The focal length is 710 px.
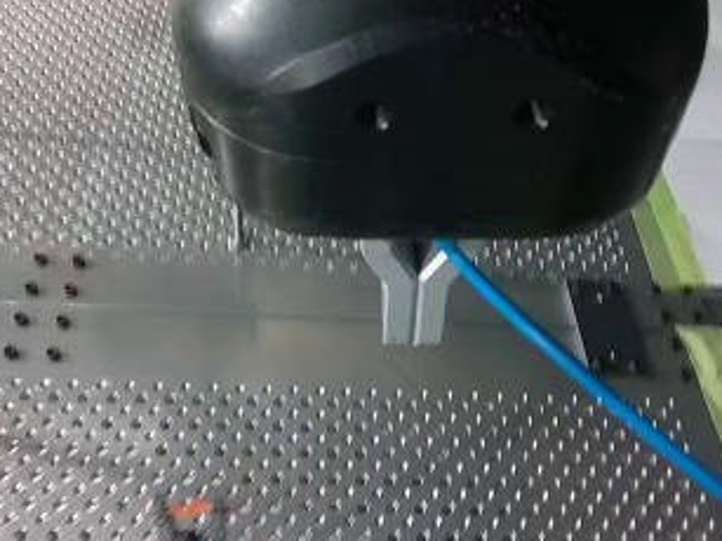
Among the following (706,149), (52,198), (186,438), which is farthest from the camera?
(706,149)

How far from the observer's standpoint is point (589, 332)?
0.600m

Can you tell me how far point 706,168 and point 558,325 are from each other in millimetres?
297

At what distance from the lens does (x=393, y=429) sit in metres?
0.529

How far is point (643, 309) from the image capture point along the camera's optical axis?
0.629 meters

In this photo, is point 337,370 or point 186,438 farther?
point 337,370

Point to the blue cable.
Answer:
(605, 396)

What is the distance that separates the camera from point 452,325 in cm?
59.6

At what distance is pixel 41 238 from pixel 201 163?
159mm

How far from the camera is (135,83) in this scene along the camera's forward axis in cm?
73.8

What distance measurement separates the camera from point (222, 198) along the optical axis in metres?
0.653

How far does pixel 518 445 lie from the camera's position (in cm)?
53.2

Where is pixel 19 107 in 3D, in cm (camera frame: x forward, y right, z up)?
(69.7, -33.1, 15.9)

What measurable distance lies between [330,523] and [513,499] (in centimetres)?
13.1

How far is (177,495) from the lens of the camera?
0.480 metres

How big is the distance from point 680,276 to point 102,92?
58.7cm

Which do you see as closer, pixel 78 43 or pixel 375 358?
pixel 375 358

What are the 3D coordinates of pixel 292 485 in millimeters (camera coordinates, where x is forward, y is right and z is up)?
(493, -47, -149)
